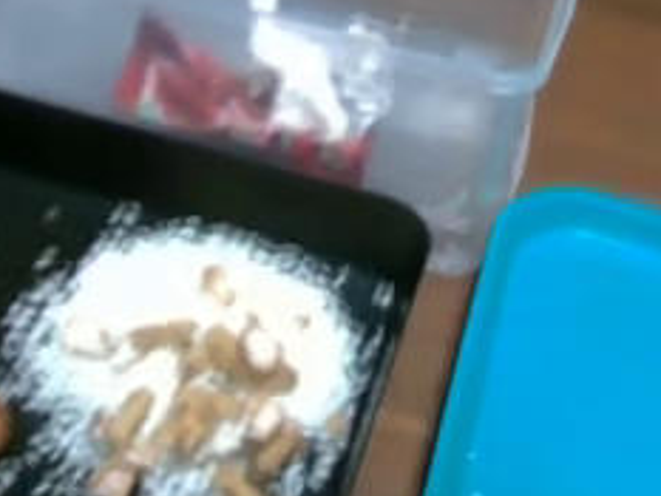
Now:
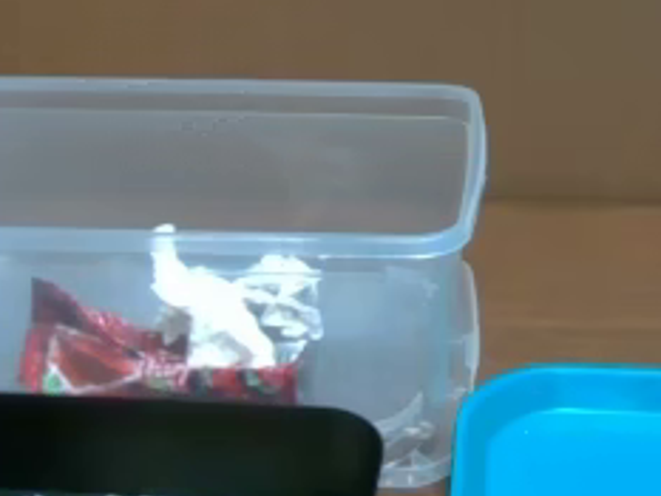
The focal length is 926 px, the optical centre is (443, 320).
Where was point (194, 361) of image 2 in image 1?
[276, 120]
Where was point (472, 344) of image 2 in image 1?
[520, 156]
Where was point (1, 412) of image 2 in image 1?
[109, 136]
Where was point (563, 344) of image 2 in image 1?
[600, 167]
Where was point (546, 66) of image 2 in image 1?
out of view
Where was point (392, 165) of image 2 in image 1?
out of view
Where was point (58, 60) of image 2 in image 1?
out of view
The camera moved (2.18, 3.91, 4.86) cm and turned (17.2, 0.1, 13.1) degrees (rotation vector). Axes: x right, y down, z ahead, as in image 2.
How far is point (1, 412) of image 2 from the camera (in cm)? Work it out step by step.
In image 1: (109, 136)
Lens distortion: small
Corrected for the turn = (109, 136) rotated by (-17.2, -0.1, -13.1) degrees = (107, 495)
Shift in x = 107 - 1 = 106 px
Pixels from centre = 107 - 443 = -336 px
Depth = (focal length × move right - pixels from centre × move ahead) / shift = (926 × 2.18 - (-336) × 4.86) / 106 = (2018.68 - (-1632.96)) / 106 = 3651.64 / 106 = 34.4 cm
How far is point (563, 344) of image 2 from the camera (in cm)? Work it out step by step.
In image 1: (600, 167)
Lens distortion: small
Corrected for the turn = (600, 167) rotated by (-17.2, -0.1, -13.1) degrees = (590, 413)
Shift in y = 413 - 344 = 69 px
Pixels from centre = 413 - 320 = 93 px
Depth = (focal length × move down - pixels from centre × move ahead) / shift = (926 × 3.91 - 93 × 4.86) / 69 = (3620.66 - 451.98) / 69 = 3168.68 / 69 = 45.9 cm
